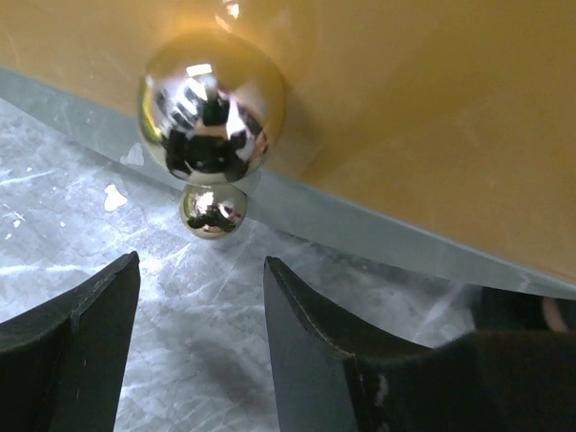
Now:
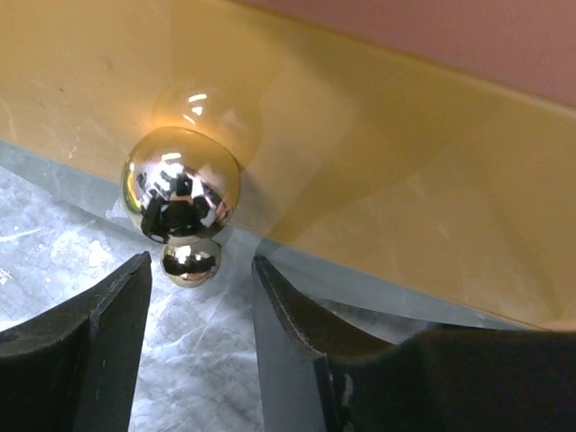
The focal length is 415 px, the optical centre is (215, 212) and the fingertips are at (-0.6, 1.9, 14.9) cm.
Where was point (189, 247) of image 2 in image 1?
[212, 194]
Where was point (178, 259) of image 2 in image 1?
[199, 209]
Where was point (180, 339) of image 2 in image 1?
[199, 289]
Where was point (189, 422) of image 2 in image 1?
[206, 373]
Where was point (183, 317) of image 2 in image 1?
[203, 266]
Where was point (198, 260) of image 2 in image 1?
[221, 211]
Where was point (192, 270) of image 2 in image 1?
[213, 221]
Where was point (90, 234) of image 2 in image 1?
[106, 177]
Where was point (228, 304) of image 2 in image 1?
[251, 255]
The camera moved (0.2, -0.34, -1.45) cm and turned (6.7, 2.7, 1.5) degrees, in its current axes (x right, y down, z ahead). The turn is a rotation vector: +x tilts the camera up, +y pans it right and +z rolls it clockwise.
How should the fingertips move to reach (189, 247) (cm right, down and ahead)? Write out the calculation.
In image 1: (212, 194)
Lens distortion: small
Corrected for the turn = (212, 194) rotated by (-6.7, -2.7, -1.5) degrees = (193, 243)
Shift in x = 193 − 189 = 4 px, too small to triangulate
Depth by eye ≈ 13.7 cm
Right of the camera = (x − centre x) × depth ÷ focal length = (189 − 215) × 13.7 ÷ 415 = -0.9 cm
Down from the camera = (y − centre y) × depth ÷ focal length = (247 − 212) × 13.7 ÷ 415 = 1.2 cm
From the fingertips = (right, down, depth) − fingertips = (-0.9, 1.2, 13.7) − (-0.6, 1.9, 14.9) = (-0.3, -0.7, -1.2) cm
Would the fingertips close on that exact spot? maybe
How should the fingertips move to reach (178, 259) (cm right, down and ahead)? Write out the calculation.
In image 1: (199, 209)
Lens distortion: small
Corrected for the turn = (199, 209) rotated by (-6.7, -2.7, -1.5) degrees = (180, 258)
Shift in x = 180 − 178 = 2 px, too small to triangulate
Depth by eye ≈ 13.9 cm
Right of the camera = (x − centre x) × depth ÷ focal length = (178 − 215) × 13.9 ÷ 415 = -1.2 cm
Down from the camera = (y − centre y) × depth ÷ focal length = (259 − 212) × 13.9 ÷ 415 = 1.6 cm
From the fingertips = (right, down, depth) − fingertips = (-1.2, 1.6, 13.9) − (-0.6, 1.9, 14.9) = (-0.6, -0.3, -1.0) cm
Would the fingertips close on that exact spot? yes
